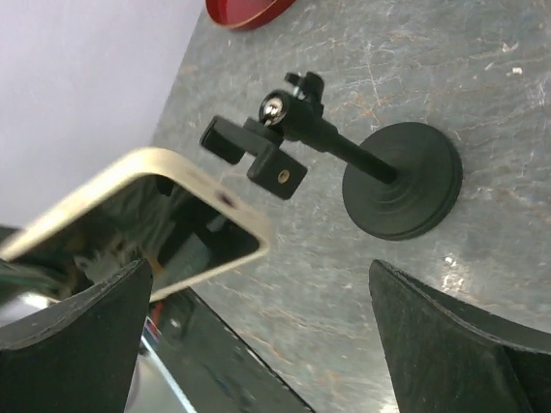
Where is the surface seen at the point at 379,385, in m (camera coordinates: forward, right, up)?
(0.326, 0.090, -0.156)

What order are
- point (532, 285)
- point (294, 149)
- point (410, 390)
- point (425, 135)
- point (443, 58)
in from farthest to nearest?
point (294, 149) → point (443, 58) → point (425, 135) → point (532, 285) → point (410, 390)

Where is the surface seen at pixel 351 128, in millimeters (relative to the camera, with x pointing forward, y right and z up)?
(416, 82, 85)

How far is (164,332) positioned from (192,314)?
0.066 metres

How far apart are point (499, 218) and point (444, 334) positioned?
24.7 cm

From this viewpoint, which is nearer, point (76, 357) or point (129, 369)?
point (76, 357)

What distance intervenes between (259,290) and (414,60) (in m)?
0.301

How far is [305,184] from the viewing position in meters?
0.442

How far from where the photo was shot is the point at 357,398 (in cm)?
33.6

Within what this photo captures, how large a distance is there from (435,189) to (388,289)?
0.218m

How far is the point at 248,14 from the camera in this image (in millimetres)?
607

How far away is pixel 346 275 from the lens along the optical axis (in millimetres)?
375

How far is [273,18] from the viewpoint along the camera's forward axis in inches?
22.15

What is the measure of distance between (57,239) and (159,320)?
42.6cm

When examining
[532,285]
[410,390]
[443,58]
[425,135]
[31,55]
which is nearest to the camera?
[410,390]

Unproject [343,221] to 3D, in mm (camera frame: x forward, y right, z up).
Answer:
(393, 70, -16)

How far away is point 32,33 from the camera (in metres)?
0.638

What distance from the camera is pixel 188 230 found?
0.165 meters

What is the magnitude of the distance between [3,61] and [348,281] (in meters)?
0.666

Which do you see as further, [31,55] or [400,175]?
[31,55]

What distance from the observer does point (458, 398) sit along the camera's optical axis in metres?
0.082

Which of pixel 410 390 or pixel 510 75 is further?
pixel 510 75

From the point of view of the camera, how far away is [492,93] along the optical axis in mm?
323
